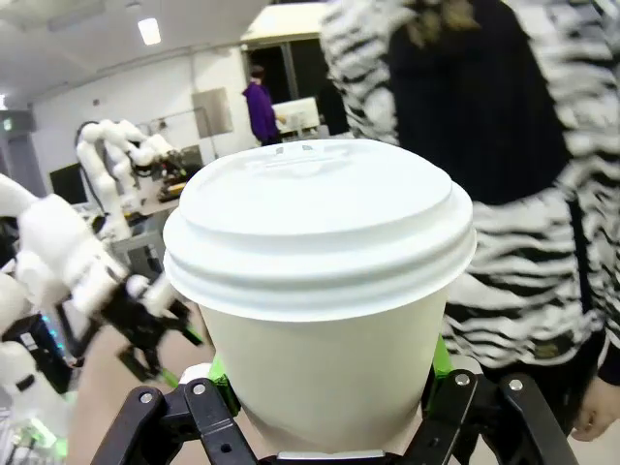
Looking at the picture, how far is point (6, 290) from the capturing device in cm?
56.6

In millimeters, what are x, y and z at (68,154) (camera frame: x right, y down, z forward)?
(-4336, -1548, 5166)

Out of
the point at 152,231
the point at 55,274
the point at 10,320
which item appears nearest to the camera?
the point at 55,274

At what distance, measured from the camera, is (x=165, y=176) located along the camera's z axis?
2283mm

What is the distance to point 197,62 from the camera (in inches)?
222.85

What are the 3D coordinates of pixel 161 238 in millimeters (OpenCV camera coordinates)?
(-918, -13, 2054)

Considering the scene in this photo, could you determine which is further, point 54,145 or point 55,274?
point 54,145

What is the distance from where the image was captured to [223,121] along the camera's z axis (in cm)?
609.0

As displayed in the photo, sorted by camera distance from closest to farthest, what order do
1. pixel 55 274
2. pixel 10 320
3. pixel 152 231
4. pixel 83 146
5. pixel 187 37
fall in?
1. pixel 55 274
2. pixel 10 320
3. pixel 83 146
4. pixel 152 231
5. pixel 187 37

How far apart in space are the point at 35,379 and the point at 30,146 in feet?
20.538

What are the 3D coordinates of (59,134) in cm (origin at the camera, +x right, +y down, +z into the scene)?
(-448.6, -191.0, 499.9)

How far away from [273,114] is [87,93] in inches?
149.02

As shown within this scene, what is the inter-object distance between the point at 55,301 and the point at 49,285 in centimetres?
4.8

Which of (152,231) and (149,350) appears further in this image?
(152,231)

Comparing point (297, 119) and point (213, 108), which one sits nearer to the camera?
point (297, 119)

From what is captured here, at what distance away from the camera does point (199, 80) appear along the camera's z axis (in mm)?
5772

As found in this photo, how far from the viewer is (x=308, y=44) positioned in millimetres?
6184

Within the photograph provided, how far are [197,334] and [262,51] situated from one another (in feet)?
21.852

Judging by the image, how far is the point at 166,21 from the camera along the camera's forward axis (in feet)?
11.484

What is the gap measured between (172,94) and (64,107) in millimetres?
2077

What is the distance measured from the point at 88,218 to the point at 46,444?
237.2 centimetres

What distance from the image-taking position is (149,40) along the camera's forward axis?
3.937m

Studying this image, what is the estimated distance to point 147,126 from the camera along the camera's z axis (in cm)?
564.5
